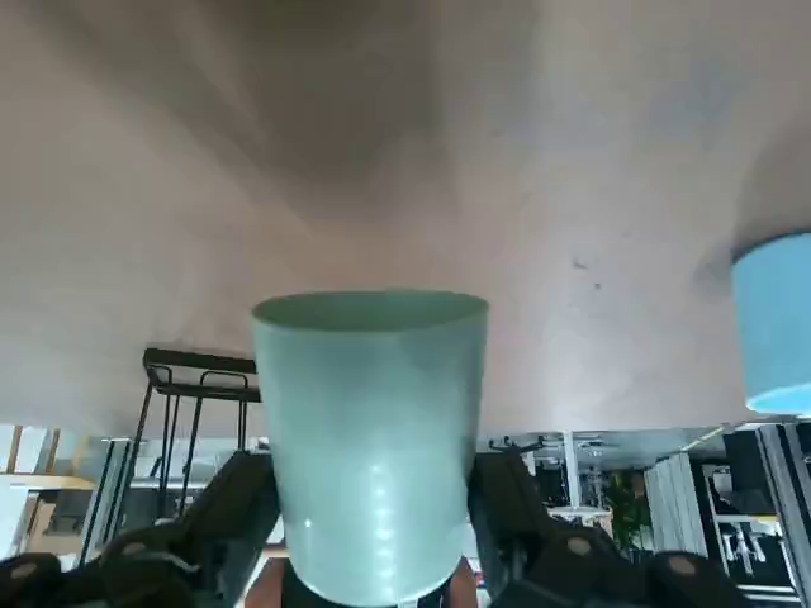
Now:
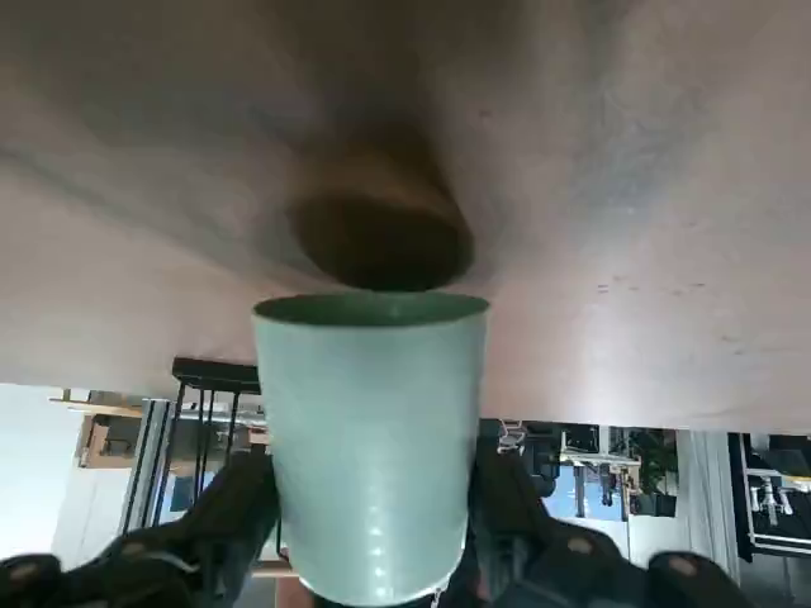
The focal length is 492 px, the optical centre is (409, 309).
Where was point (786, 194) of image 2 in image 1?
[535, 102]
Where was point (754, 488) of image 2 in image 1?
[726, 536]
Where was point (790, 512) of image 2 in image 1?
[763, 559]
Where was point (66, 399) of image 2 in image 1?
[10, 472]
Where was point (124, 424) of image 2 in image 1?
[74, 498]
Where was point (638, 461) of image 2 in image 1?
[609, 512]
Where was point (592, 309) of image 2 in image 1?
[472, 234]
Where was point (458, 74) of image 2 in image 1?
[333, 19]
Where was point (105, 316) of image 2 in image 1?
[94, 280]
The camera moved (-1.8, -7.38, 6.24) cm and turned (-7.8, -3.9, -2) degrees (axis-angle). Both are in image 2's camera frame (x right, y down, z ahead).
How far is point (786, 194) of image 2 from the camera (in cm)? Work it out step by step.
Same point in image 1: (535, 102)
Lens distortion: small
Without the rotation = (535, 102) rotated by (7.8, 3.9, 2) degrees = (591, 18)
Disparity in x = 591 - 786 = -195 px
Pixels from centre = 591 - 409 = 182 px
Depth = (focal length * move right - pixels from centre * move ahead) / disparity = (492 * (-1.8) - 182 * 6.24) / (-195) = (-885.6 - 1135.68) / (-195) = -2021.28 / (-195) = 10.4 cm
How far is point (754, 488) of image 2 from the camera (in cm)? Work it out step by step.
Same point in image 1: (726, 536)
Lens distortion: small
Without the rotation = (726, 536) rotated by (7.8, 3.9, 2) degrees = (750, 479)
Disparity in y = 479 - 488 = -9 px, too small to triangulate
Depth: about 561.9 cm
